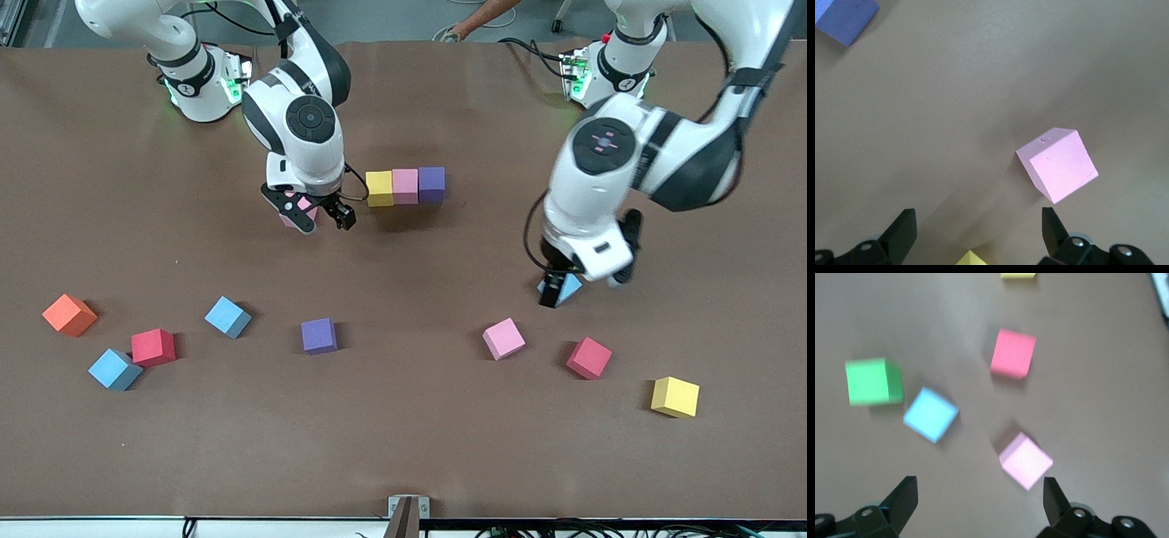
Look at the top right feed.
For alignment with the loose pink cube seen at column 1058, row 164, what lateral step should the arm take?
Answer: 8.5 cm right.
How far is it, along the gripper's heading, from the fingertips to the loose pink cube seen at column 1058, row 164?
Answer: 7.7 cm.
